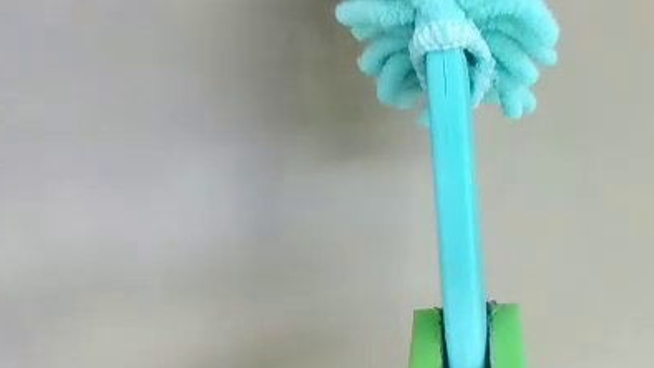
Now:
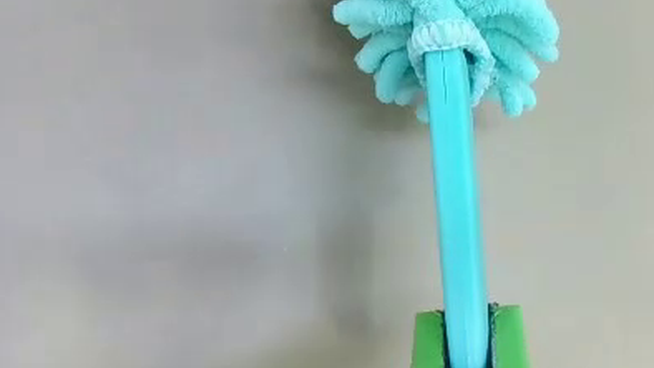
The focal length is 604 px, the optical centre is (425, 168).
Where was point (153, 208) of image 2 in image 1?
[233, 168]
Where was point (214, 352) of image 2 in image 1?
[286, 279]
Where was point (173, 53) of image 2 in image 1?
[240, 49]
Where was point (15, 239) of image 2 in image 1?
[119, 200]
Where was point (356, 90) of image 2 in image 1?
hidden
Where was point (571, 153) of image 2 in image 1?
[545, 116]
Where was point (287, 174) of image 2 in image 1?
[335, 138]
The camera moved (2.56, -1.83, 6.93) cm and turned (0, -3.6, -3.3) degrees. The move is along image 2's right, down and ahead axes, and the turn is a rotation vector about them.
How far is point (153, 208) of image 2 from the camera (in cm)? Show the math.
Same point in image 1: (233, 168)
Lens distortion: too large to triangulate
Depth by eye ≈ 19.5 cm
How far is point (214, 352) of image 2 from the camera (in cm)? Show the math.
Same point in image 1: (286, 279)
Lens distortion: too large to triangulate
Depth by eye ≈ 19.8 cm
